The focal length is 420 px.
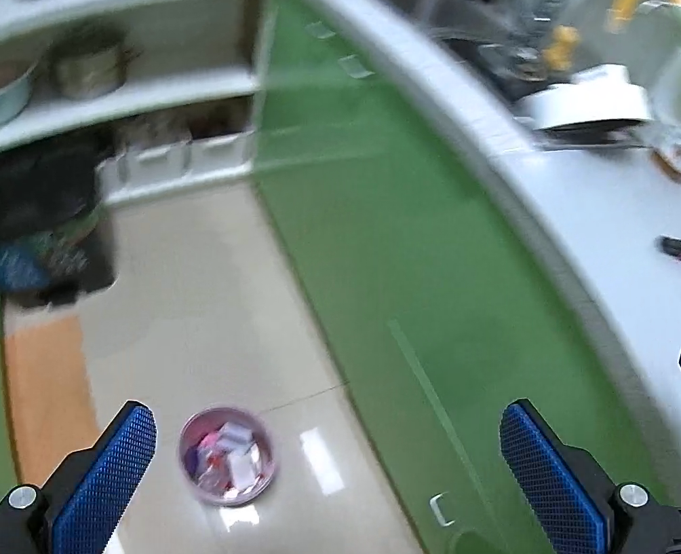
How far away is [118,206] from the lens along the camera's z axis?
4.072 ft

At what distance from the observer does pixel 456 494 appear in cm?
68.8

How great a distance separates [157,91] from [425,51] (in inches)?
32.63

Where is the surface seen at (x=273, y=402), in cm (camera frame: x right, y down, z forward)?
(-17.7, 33.1, 105.6)

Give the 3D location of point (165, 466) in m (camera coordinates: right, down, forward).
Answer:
(-0.432, 0.469, 0.895)

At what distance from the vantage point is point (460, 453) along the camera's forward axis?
656mm

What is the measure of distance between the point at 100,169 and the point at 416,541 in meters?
1.390

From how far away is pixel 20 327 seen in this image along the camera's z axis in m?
0.980

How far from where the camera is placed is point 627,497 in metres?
0.062

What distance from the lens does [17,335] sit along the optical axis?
3.167 ft

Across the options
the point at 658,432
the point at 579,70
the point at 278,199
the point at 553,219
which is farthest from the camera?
the point at 278,199

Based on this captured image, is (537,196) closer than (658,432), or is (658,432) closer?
(658,432)

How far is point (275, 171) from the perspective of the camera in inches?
46.90

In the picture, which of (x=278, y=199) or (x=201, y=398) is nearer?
(x=201, y=398)

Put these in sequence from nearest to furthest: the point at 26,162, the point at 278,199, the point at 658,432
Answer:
the point at 658,432, the point at 26,162, the point at 278,199

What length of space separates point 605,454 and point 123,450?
47.4cm

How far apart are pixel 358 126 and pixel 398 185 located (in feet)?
0.483

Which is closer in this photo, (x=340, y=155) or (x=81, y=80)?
(x=340, y=155)

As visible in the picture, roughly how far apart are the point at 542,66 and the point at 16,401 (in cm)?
150.6

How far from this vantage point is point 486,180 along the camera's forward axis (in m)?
0.457

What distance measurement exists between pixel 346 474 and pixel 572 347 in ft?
2.509

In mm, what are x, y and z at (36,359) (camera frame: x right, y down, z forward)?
(-870, 230, 947)

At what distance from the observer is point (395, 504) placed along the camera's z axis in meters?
0.964
